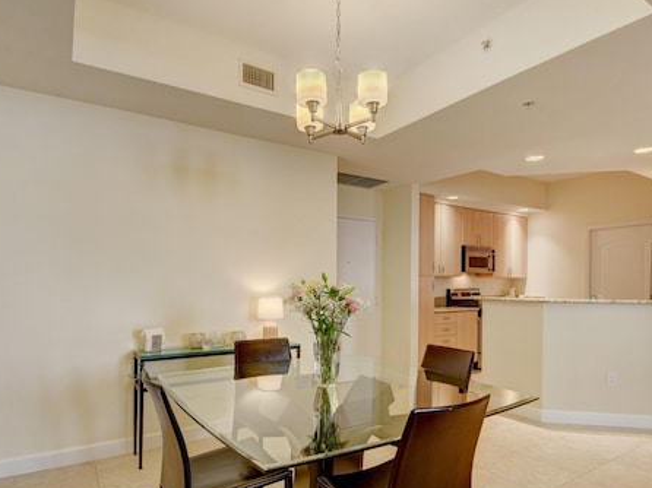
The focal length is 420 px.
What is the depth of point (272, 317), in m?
3.510
